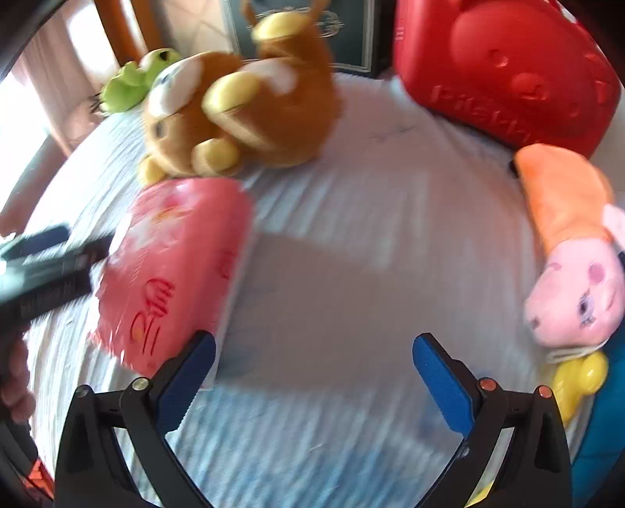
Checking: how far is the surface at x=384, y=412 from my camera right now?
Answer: 11.7 cm.
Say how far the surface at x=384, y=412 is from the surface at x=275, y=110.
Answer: 17.8 cm.
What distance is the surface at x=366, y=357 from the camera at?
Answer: 13.1 cm.
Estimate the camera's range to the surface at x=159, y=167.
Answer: 17.1 cm.
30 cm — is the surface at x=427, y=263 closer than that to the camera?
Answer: Yes.
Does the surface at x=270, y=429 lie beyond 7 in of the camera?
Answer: No.
